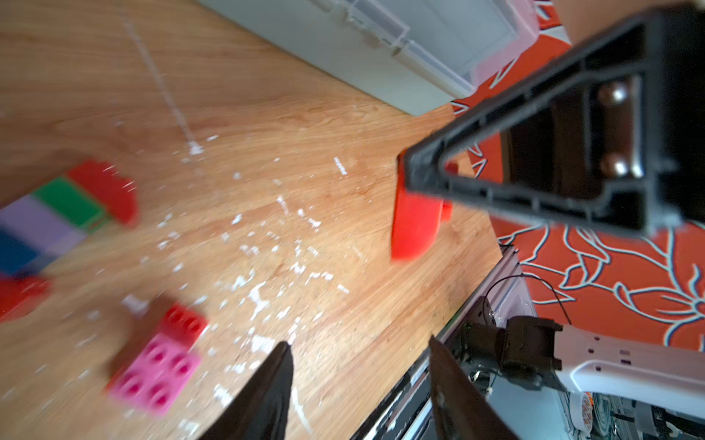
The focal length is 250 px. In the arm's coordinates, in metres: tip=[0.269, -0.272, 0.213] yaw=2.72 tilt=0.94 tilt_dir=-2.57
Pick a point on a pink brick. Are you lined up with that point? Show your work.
Pink brick: pixel (148, 385)
Spot straight below the gripper: (238, 313)
Gap right in the picture ≈ -0.062 m
Gap up in the picture ≈ -0.043 m
Picture right, in the arm's axes = (cos(yaw), sin(yaw)) = (cos(2.72), sin(2.72)) = (-0.912, 0.409)
Picture up, in the arm's axes = (-sin(yaw), cos(yaw)) = (-0.409, -0.912)
Move = gap right * picture right + gap up * picture up = -0.062 * (-0.912, 0.409) + (-0.043) * (-0.409, -0.912) = (0.074, 0.014) m
Target = tip + move = (0.269, -0.272) + (0.074, 0.014) = (0.343, -0.258) m
Distance to move = sqrt(0.074^2 + 0.014^2) = 0.075 m
Lined up (within 0.02 m)? 0.075 >= 0.02, so no
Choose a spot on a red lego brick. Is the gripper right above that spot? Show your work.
Red lego brick: pixel (94, 176)
Spot straight below the gripper: (238, 313)
Gap right in the picture ≈ -0.116 m
Gap up in the picture ≈ 0.096 m
Picture right, in the arm's axes = (cos(yaw), sin(yaw)) = (cos(2.72), sin(2.72)) = (-0.912, 0.409)
Picture up, in the arm's axes = (-sin(yaw), cos(yaw)) = (-0.409, -0.912)
Move = gap right * picture right + gap up * picture up = -0.116 * (-0.912, 0.409) + 0.096 * (-0.409, -0.912) = (0.067, -0.135) m
Target = tip + move = (0.269, -0.272) + (0.067, -0.135) = (0.336, -0.407) m
Distance to move = sqrt(0.067^2 + (-0.135)^2) = 0.151 m
Lined up (within 0.02 m)? 0.151 >= 0.02, so no
